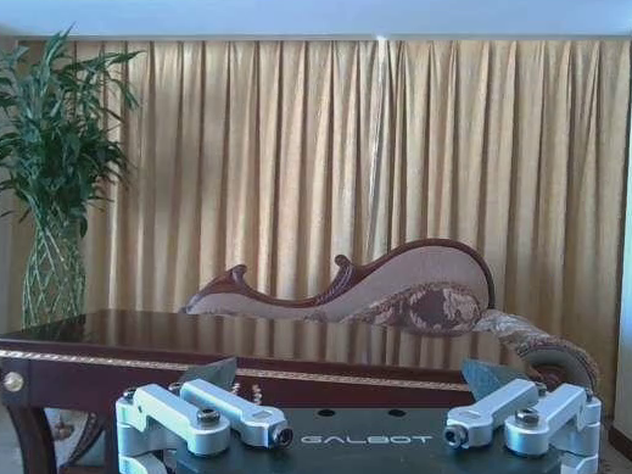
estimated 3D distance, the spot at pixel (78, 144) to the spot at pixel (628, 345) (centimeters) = 304
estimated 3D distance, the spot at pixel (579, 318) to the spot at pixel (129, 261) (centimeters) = 301
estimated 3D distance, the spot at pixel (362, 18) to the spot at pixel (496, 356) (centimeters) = 223
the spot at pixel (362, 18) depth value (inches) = 107
